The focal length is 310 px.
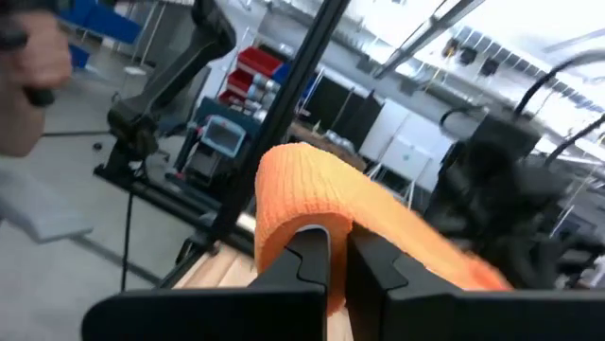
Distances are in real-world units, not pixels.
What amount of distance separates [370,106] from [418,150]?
1158 mm

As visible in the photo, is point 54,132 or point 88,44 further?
point 88,44

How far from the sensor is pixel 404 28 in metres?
3.866

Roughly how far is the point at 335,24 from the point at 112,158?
0.494 metres

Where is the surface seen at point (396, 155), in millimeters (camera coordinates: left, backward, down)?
(-1343, -4431, -231)

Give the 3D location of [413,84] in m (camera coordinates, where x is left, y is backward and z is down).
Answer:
(-1.566, -4.352, -1.240)

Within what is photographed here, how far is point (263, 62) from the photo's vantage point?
3.819m

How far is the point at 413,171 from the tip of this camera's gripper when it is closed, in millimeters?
4622

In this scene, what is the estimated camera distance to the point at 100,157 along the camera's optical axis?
2.446 m

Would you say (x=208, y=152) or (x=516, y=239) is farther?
(x=208, y=152)

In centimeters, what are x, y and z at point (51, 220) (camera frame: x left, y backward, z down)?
(43.1, -51.6, 8.3)

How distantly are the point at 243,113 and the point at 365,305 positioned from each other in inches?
90.92

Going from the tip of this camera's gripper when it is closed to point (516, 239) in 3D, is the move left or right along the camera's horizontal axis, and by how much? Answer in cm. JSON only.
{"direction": "right", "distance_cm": 18.8}

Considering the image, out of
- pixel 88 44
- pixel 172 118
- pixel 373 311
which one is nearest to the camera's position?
pixel 373 311

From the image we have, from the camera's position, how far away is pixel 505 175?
310 mm

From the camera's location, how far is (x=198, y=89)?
276.6cm

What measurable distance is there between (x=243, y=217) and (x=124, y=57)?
14.452 ft

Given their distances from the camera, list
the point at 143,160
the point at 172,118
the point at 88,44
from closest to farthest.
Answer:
the point at 143,160
the point at 172,118
the point at 88,44

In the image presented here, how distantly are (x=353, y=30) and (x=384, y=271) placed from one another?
479.2cm

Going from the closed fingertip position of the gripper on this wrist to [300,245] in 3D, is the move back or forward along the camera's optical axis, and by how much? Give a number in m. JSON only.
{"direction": "back", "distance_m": 0.032}

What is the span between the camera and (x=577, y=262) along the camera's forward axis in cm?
31.6

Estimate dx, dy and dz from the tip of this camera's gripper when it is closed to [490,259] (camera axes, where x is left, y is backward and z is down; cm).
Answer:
(-16.9, -18.3, 6.6)

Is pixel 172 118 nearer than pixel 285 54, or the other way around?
pixel 172 118

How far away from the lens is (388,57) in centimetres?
433.4

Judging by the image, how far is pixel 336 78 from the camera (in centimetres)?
387.6

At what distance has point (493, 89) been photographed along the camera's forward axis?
414.4cm

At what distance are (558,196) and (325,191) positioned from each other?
29.9 cm
